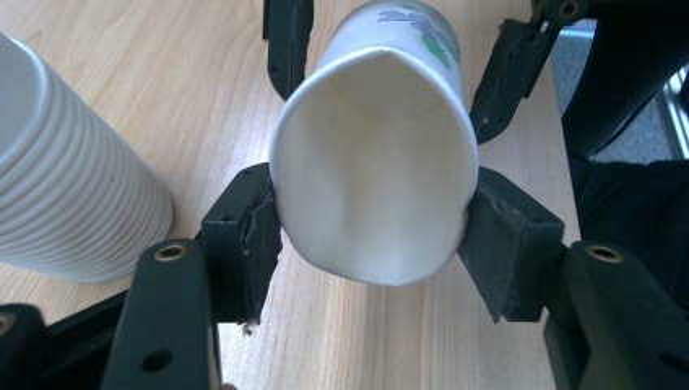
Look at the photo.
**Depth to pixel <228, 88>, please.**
I'd say 24.3 cm.

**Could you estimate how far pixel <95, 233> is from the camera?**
15.1 cm, roughly.

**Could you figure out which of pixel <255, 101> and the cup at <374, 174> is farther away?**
Pixel <255, 101> is farther.

